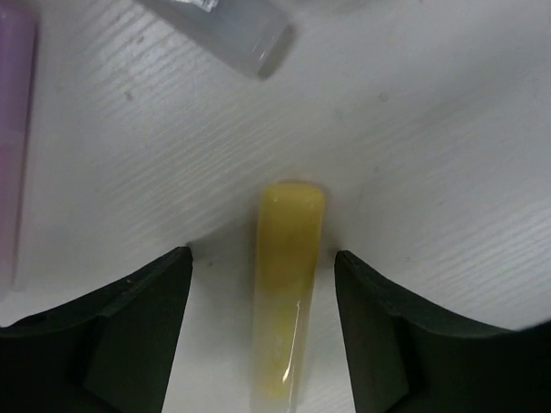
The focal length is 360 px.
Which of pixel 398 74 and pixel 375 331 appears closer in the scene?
pixel 375 331

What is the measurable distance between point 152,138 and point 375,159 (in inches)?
3.30

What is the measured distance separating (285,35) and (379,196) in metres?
0.068

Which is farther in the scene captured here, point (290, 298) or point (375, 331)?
point (290, 298)

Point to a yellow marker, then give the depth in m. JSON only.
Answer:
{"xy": [285, 300], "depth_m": 0.145}

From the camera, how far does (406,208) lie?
0.463 ft

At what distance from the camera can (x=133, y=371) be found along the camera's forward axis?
0.091m

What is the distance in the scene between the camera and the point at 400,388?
0.071 m

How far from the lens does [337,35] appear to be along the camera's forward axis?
12.1 centimetres

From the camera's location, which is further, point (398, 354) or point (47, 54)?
point (47, 54)

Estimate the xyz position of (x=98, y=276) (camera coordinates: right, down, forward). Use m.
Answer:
(-0.076, 0.030, 0.151)

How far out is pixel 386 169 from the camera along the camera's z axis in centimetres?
13.6

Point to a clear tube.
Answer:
[232,24]

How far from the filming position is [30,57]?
11.9 cm

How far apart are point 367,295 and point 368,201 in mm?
51

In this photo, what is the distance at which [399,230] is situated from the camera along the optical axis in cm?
14.4

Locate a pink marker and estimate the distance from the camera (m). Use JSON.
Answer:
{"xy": [10, 128], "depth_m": 0.122}

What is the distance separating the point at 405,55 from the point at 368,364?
10.1 centimetres

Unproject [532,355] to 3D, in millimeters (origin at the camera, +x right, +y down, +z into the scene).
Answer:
(30, 17, 40)

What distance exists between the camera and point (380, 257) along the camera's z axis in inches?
5.83
